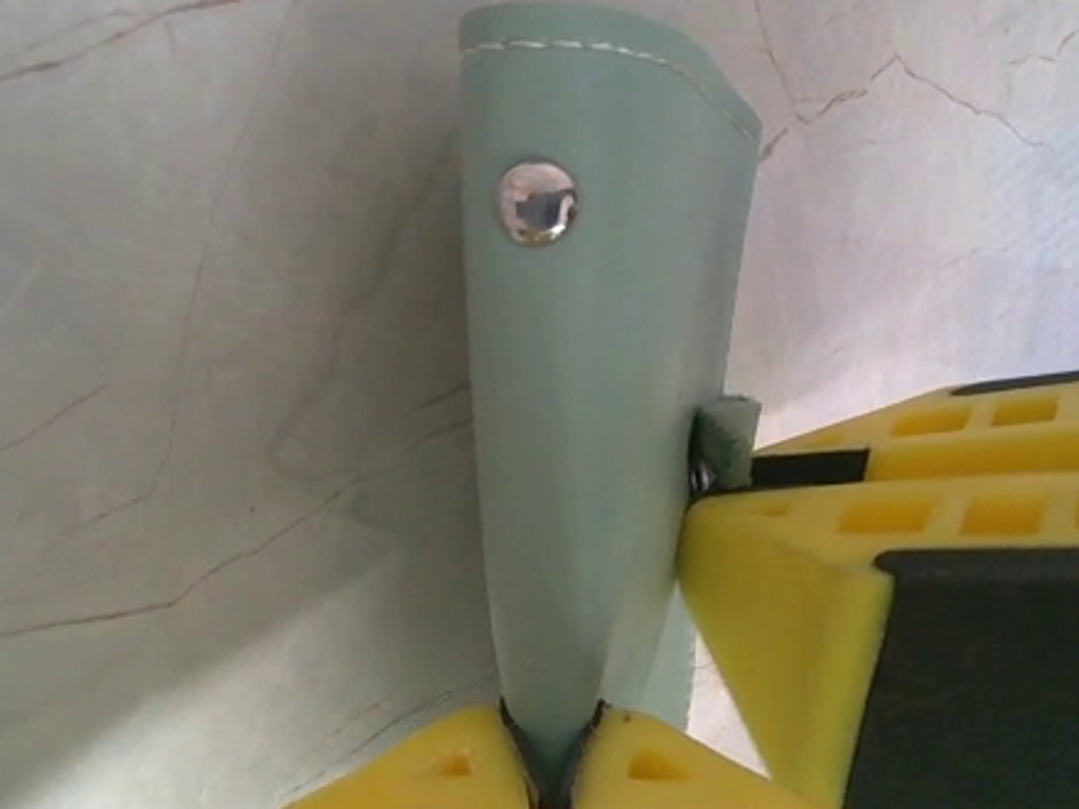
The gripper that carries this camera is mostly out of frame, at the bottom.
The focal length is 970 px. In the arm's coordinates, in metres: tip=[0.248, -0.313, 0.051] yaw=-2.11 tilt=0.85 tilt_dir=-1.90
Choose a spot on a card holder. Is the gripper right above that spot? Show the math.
Card holder: pixel (598, 456)
Where the gripper would land: (341, 651)
Gap right in the image ~ 0.000 m
Gap up in the image ~ 0.033 m
Image right, in the arm's axes = (cos(yaw), sin(yaw)) = (cos(-2.11), sin(-2.11)) = (-0.513, -0.858)
Image up, in the arm's axes = (-sin(yaw), cos(yaw)) = (0.858, -0.513)
Move = gap right * image right + gap up * image up = 0.000 * (-0.513, -0.858) + 0.033 * (0.858, -0.513) = (0.028, -0.017) m
Goal = tip + move = (0.248, -0.313) + (0.028, -0.017) = (0.276, -0.330) m
Distance to move = sqrt(0.028**2 + (-0.017)**2) = 0.033 m
Lined up (within 0.02 m)? 0.033 >= 0.02, so no
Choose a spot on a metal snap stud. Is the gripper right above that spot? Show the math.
Metal snap stud: pixel (537, 202)
Where the gripper would land: (341, 651)
Gap right in the image ~ -0.002 m
Gap up in the image ~ 0.054 m
Image right, in the arm's axes = (cos(yaw), sin(yaw)) = (cos(-2.11), sin(-2.11)) = (-0.513, -0.858)
Image up, in the arm's axes = (-sin(yaw), cos(yaw)) = (0.858, -0.513)
Move = gap right * image right + gap up * image up = -0.002 * (-0.513, -0.858) + 0.054 * (0.858, -0.513) = (0.047, -0.026) m
Goal = tip + move = (0.248, -0.313) + (0.047, -0.026) = (0.295, -0.339) m
Distance to move = sqrt(0.047**2 + (-0.026)**2) = 0.054 m
Lined up (within 0.02 m)? 0.054 >= 0.02, so no
